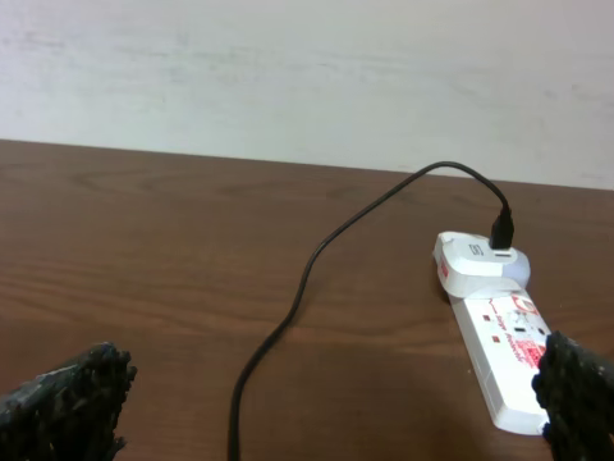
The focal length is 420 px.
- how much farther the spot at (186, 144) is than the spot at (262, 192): 8.2 centimeters
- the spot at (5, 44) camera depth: 56.1 centimeters
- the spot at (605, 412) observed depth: 7.1 centimeters
